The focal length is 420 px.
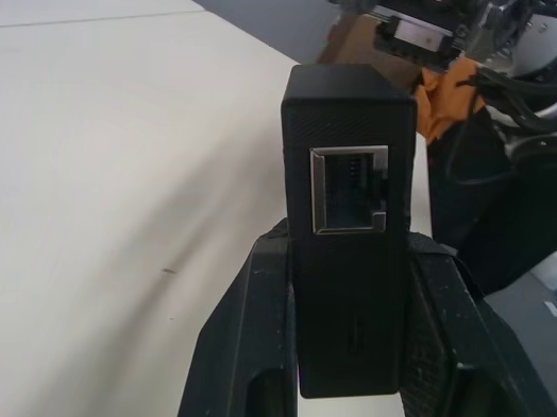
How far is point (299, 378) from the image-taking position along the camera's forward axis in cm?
8.5

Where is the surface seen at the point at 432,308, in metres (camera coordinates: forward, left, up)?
(0.067, -0.025, -0.016)

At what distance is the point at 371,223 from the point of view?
74 millimetres

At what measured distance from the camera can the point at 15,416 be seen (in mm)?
155

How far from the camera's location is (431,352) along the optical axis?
64 mm

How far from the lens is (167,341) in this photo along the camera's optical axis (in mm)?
203

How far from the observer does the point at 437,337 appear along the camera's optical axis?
0.06 meters

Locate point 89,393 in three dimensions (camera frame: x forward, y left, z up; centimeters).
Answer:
(17.1, 7.5, -7.4)

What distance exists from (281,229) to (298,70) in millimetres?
39

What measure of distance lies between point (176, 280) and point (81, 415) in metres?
0.08

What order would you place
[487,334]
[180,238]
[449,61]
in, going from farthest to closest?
[180,238] > [449,61] > [487,334]

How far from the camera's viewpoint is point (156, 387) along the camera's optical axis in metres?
0.18

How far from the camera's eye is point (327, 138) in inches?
2.86

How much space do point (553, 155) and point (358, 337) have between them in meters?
0.32

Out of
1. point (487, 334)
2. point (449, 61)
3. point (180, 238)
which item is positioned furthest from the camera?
point (180, 238)

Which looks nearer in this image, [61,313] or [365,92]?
[365,92]

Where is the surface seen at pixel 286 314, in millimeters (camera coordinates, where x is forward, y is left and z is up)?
(68, -1, -17)

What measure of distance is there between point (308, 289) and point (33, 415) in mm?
138

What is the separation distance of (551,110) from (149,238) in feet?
0.98

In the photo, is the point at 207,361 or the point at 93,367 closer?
the point at 207,361

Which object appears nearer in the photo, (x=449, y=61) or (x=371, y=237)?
(x=371, y=237)

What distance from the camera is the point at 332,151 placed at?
0.07 metres
